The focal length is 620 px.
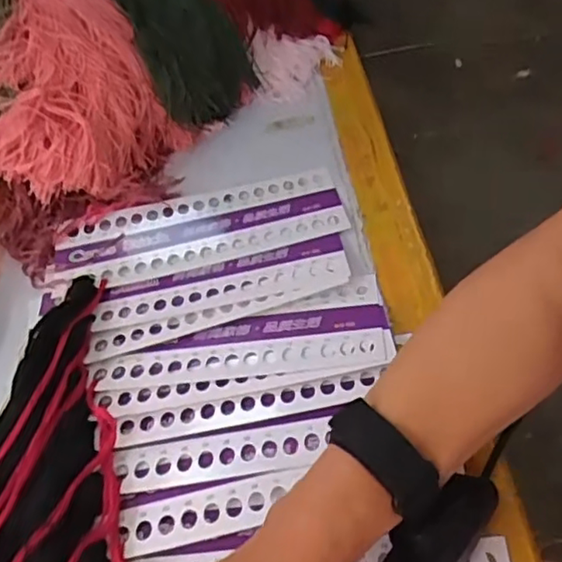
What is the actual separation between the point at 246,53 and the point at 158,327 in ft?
1.09

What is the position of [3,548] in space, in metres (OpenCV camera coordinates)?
(-0.153, 0.149, 0.363)

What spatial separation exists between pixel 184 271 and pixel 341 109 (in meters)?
0.24

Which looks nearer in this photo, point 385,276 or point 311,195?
point 385,276

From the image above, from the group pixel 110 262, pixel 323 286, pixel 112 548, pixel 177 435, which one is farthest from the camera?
pixel 110 262

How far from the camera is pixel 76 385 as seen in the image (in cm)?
43.9

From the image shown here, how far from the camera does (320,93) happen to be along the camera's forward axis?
0.65 metres

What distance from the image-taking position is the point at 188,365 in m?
0.44

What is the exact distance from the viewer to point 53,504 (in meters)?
0.38

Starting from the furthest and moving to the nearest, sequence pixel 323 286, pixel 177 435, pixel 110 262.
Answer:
1. pixel 110 262
2. pixel 323 286
3. pixel 177 435

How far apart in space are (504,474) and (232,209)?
31.0 cm

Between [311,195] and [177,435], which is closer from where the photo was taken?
[177,435]

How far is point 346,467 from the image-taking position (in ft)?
0.98

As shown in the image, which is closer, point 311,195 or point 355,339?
point 355,339

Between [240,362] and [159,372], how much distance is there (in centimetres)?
5.7

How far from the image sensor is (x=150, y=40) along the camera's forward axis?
1.855 ft

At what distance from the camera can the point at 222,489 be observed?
0.38m

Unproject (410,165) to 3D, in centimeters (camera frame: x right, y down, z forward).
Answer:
(33.8, -30.1, 158.6)

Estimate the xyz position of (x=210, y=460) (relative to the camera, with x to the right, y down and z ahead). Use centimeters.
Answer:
(-4.3, 11.3, 39.8)

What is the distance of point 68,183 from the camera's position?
21.56 inches

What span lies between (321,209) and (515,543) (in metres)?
0.29

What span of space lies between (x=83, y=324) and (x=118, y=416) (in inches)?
3.51

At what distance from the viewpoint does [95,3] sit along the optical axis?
1.789ft
